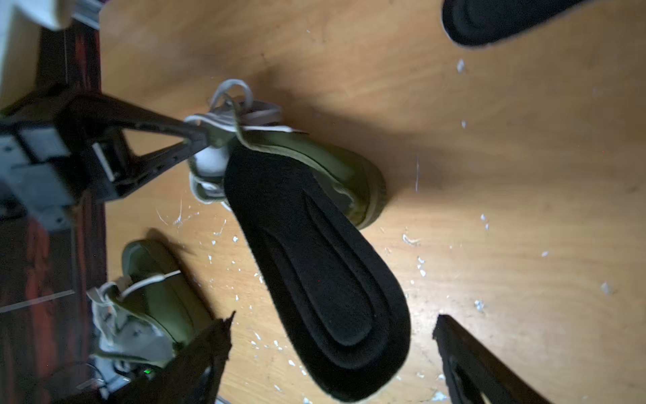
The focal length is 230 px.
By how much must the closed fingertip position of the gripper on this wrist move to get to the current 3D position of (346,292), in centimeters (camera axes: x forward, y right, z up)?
(2.9, 1.1, 0.4)

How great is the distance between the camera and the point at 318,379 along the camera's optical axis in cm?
10.9

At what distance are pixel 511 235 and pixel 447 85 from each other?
0.121 metres

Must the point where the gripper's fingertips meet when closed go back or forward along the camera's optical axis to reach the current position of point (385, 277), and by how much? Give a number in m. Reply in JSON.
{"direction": "forward", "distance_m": 0.023}

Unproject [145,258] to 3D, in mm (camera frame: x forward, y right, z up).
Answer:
(376, -300, -90)

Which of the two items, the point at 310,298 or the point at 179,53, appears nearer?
the point at 310,298

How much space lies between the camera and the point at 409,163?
0.670 feet

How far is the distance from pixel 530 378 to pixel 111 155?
342mm

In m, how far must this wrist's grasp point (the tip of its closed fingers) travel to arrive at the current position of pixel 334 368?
0.031

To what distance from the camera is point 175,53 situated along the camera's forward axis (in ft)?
1.256

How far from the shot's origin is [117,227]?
0.516m

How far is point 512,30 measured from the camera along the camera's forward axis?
0.164 m

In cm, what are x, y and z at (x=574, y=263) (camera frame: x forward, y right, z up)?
(15.3, 16.9, -4.0)

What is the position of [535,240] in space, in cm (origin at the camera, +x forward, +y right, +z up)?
(16.3, 15.2, -2.7)

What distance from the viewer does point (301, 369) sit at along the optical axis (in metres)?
0.272

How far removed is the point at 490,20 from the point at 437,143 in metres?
0.089

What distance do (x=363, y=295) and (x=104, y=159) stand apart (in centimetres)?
19.6

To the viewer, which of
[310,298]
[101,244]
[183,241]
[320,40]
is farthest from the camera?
[101,244]

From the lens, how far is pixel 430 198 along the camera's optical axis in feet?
0.644

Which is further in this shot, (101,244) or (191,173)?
(101,244)

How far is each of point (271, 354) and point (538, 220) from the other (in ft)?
1.023

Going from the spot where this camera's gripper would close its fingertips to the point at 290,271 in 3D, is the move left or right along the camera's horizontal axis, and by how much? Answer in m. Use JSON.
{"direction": "left", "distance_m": 0.022}

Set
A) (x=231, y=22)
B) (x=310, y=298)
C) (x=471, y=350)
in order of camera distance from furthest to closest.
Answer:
(x=231, y=22), (x=310, y=298), (x=471, y=350)

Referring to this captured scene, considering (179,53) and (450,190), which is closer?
(450,190)

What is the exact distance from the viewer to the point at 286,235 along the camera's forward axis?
0.156 meters

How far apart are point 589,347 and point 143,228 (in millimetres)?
626

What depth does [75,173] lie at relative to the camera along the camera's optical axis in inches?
5.91
